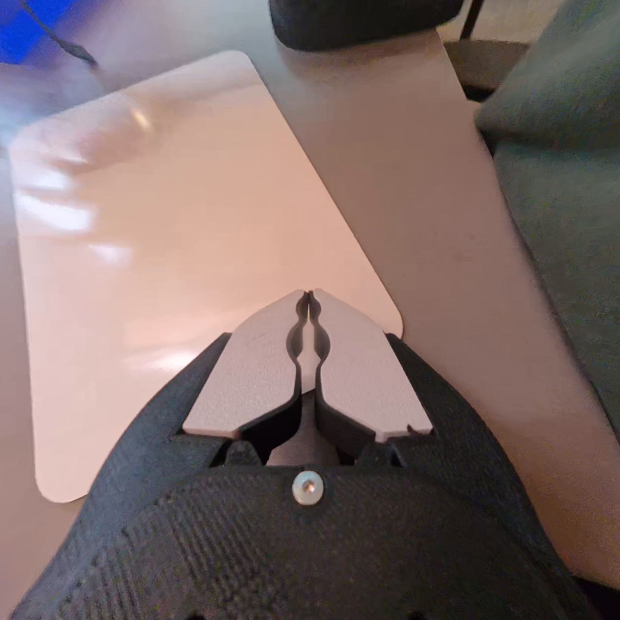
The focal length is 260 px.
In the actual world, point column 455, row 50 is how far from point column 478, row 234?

31.8 centimeters

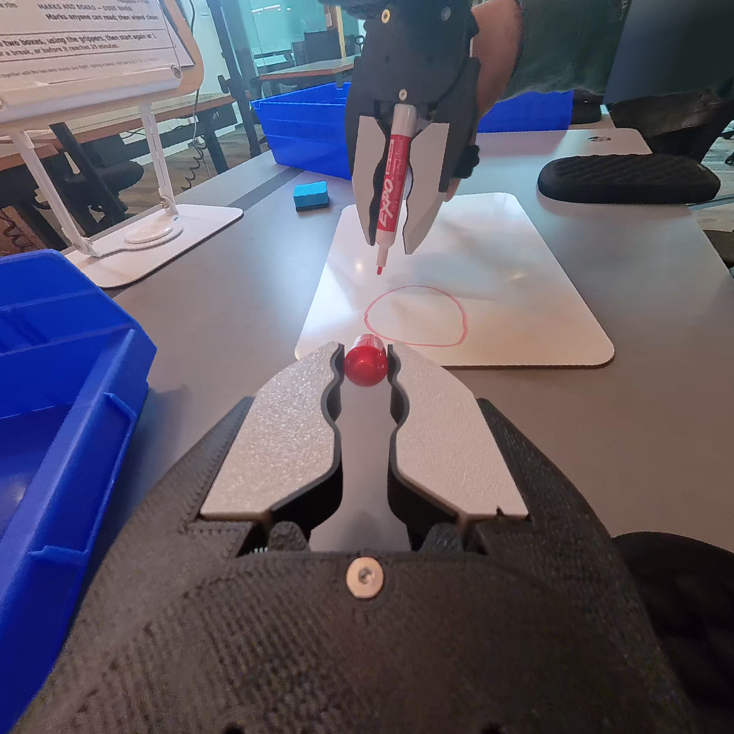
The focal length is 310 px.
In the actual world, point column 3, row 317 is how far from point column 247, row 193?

44.8 centimeters

